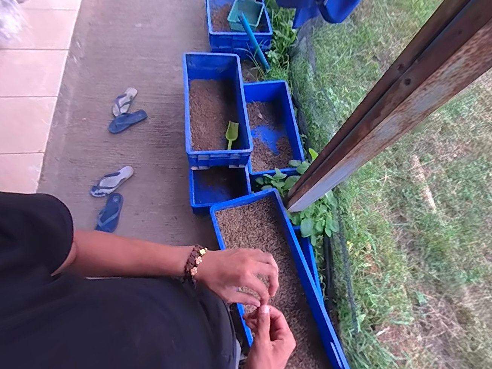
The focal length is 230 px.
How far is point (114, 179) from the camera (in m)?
1.412
